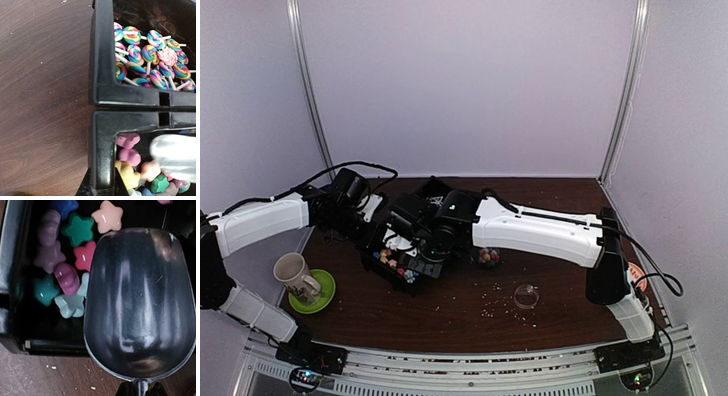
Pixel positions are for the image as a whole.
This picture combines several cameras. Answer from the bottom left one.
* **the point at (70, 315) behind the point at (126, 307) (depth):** 6cm
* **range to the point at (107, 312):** 10cm
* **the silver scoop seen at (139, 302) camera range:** 10cm
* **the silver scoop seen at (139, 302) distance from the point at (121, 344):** 2cm
